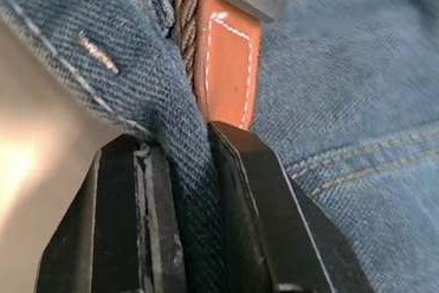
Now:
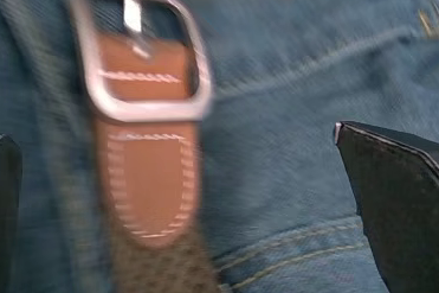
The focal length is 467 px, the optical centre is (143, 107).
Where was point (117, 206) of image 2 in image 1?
moved
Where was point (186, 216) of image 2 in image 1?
moved
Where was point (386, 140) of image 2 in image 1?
on the gripper
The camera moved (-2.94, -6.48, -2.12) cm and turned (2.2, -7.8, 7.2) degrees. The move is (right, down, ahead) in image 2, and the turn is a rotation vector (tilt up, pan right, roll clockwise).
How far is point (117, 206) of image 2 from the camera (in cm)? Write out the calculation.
In image 1: it moved, so can't triangulate
Depth ≈ 11.3 cm
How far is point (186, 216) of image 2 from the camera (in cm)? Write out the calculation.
In image 1: it moved, so can't triangulate
Depth ≈ 11.7 cm
